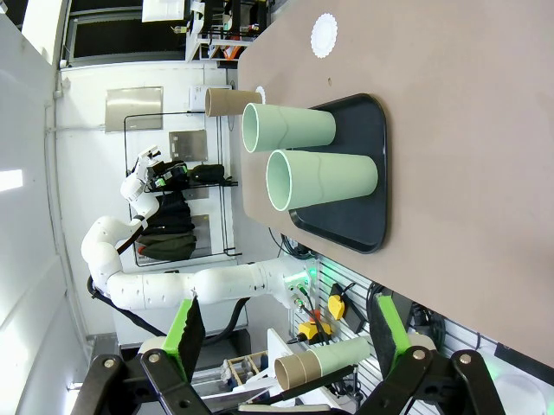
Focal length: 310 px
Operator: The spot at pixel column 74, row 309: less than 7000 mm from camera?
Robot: yes
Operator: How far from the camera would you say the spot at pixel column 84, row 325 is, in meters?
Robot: The camera is 3.87 m from the spot at pixel column 84, row 325.
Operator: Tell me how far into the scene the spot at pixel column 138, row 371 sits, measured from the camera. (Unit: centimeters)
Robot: Estimated at 10 cm.
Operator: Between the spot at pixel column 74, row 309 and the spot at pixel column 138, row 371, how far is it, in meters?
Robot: Somewhere around 4.72 m.
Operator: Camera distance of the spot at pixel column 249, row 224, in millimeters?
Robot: That's 3691 mm.
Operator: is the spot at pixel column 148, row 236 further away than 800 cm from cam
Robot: no
